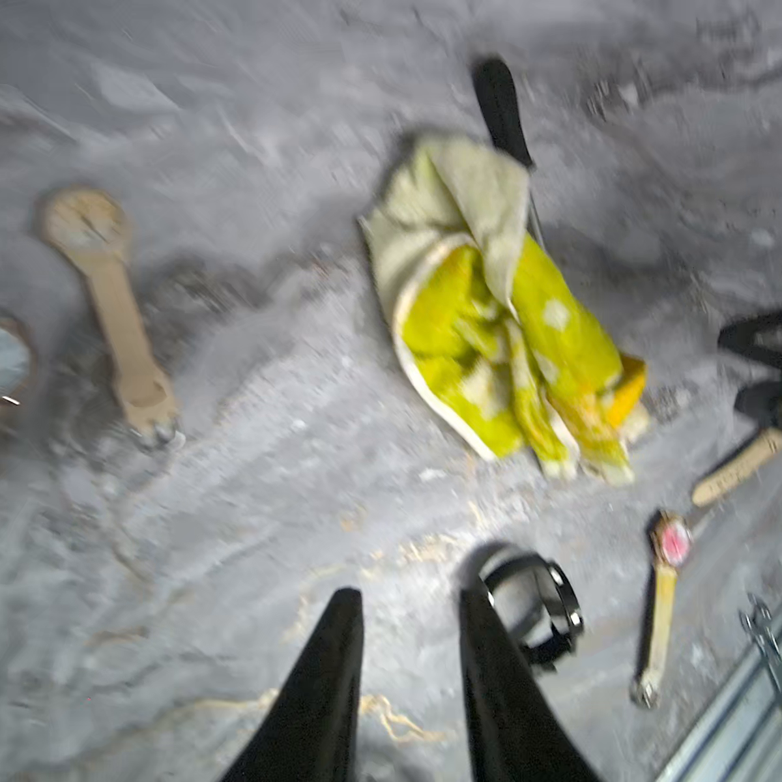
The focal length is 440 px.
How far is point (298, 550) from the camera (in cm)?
22.7
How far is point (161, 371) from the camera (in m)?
0.211
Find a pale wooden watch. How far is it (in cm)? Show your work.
Position in the image: (85, 219)
Edge pixels: (65, 188), (177, 431)
Size in the image = sqrt((177 - 65)^2 + (431 - 188)^2) = 268 px
True size ≈ 12.2 cm
Distance from the camera = focal length * true size / size in the image = 440 * 12.2 / 268 = 20.0 cm
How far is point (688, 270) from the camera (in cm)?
36.7
